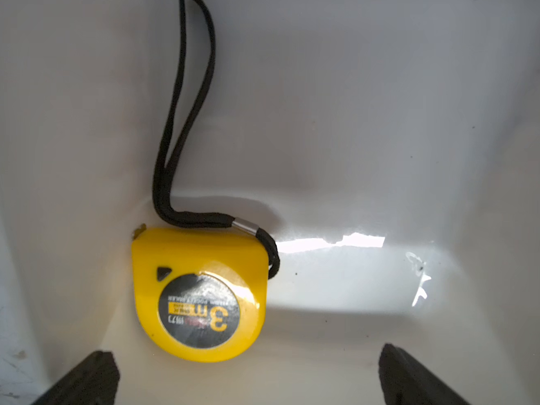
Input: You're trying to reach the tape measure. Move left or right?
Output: left
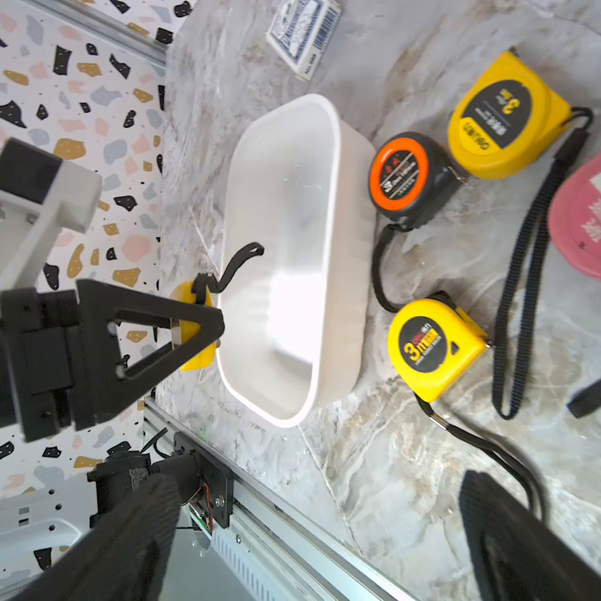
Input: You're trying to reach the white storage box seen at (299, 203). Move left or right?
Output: left
